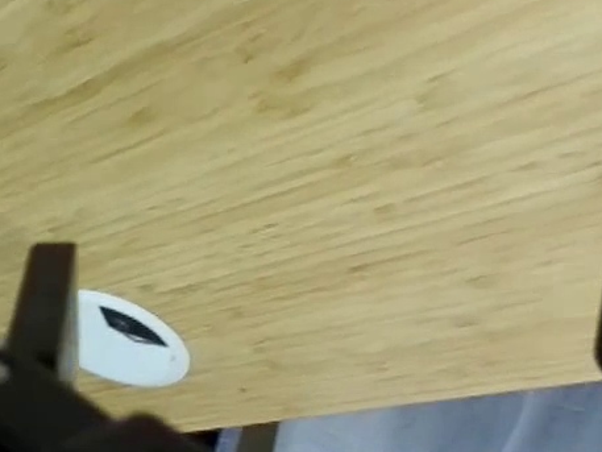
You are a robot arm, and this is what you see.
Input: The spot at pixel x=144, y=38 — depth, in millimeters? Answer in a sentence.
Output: From the viewpoint of this photo, the spot at pixel x=144, y=38 is 375 mm away.
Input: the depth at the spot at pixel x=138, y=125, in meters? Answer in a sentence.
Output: Seen from the camera, the spot at pixel x=138, y=125 lies at a depth of 0.416 m.
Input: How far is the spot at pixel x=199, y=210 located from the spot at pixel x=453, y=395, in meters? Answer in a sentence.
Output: The distance of the spot at pixel x=199, y=210 from the spot at pixel x=453, y=395 is about 0.179 m.
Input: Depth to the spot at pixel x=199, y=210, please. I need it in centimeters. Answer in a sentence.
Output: Along the camera's viewing axis, the spot at pixel x=199, y=210 is 45.6 cm out.
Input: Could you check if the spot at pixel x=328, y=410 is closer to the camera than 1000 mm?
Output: Yes
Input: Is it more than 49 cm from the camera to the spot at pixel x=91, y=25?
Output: No
